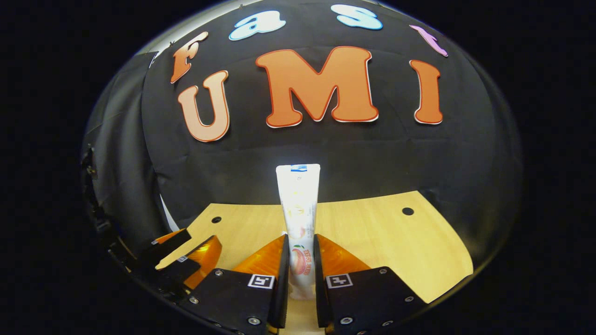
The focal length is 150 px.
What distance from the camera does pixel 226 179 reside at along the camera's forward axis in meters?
0.620

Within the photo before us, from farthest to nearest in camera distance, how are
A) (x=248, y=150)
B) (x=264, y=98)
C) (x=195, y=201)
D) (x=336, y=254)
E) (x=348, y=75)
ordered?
(x=195, y=201), (x=248, y=150), (x=264, y=98), (x=348, y=75), (x=336, y=254)

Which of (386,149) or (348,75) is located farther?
(386,149)

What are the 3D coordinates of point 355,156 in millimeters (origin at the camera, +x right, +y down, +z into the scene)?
(200, -61, 503)

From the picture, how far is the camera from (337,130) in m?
0.463

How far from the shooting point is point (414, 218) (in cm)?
40.4

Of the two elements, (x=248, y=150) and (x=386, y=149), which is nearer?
(x=386, y=149)

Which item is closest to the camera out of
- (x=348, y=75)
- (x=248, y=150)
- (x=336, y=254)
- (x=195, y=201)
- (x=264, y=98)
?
(x=336, y=254)

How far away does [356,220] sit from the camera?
0.486m

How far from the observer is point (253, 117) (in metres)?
0.470

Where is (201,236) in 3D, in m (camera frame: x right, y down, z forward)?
(-0.398, 0.301, 0.455)

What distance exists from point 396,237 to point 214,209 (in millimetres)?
812

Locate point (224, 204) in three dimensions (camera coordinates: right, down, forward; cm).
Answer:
(-39.7, 19.7, 70.8)

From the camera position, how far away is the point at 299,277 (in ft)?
0.374

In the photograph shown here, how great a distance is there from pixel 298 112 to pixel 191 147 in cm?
52.9

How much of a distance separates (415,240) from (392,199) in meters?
0.270

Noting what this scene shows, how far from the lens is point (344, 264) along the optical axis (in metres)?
0.084

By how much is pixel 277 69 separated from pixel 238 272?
541mm

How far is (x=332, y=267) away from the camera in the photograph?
82 millimetres

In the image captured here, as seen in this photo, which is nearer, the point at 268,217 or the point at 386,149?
the point at 386,149

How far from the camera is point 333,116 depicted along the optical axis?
1.438 ft

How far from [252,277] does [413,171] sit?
2.221 feet

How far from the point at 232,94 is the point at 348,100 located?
15.84 inches
